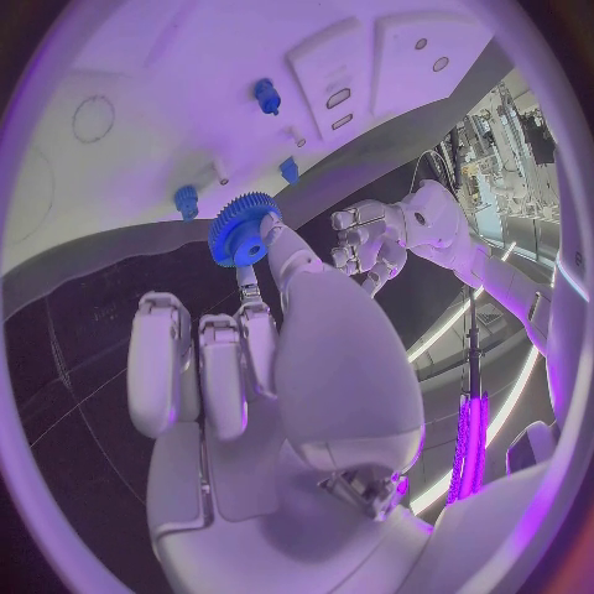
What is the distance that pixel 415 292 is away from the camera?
1040 mm

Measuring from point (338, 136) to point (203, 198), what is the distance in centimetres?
16.8

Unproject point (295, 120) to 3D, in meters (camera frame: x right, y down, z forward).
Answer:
(0.004, -0.127, 0.119)

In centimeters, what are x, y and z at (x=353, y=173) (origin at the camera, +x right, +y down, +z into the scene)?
(15.2, -24.0, 34.9)

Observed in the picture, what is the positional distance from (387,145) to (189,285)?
2.424 ft

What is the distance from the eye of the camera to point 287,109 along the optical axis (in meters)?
0.103

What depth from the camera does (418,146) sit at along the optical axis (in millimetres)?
302

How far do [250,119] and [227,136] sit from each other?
0.069ft

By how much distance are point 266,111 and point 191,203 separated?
0.090 m

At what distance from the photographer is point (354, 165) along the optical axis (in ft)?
0.968

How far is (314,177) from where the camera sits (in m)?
0.274

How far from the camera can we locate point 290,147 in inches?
6.16

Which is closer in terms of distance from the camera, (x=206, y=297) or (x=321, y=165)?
(x=321, y=165)

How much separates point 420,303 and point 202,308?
144.3 cm

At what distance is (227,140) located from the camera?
10.4 centimetres

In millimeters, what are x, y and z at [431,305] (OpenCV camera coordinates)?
(1149, 55, 1082)

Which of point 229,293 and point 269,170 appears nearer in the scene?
point 269,170

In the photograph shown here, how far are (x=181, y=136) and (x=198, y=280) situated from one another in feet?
2.141

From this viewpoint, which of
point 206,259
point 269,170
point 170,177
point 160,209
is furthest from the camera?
point 206,259

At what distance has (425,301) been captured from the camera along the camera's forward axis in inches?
42.05

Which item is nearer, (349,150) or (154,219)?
(154,219)

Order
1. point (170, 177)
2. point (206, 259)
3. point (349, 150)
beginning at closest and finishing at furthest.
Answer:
point (170, 177) → point (349, 150) → point (206, 259)

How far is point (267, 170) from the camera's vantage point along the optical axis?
0.583 ft
